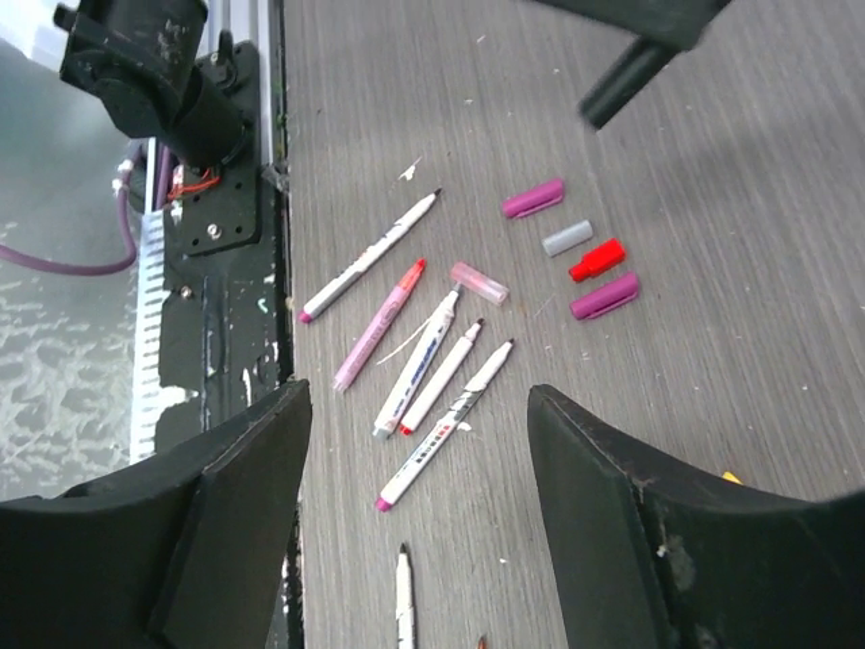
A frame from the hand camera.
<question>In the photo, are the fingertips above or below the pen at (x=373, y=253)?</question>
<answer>The fingertips appear below the pen at (x=373, y=253) in the photo.</answer>
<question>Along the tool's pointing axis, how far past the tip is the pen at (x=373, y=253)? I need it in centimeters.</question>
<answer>Close to 19.9 cm.</answer>
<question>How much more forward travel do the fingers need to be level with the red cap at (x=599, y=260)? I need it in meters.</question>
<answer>0.157 m in the pointing direction.</answer>
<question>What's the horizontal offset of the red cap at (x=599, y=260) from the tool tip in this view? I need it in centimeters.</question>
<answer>Roughly 10.8 cm to the right for the red cap at (x=599, y=260).</answer>
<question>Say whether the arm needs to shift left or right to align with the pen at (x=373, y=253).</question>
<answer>Going by the photo, left.</answer>
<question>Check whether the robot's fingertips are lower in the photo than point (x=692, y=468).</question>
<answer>No.</answer>
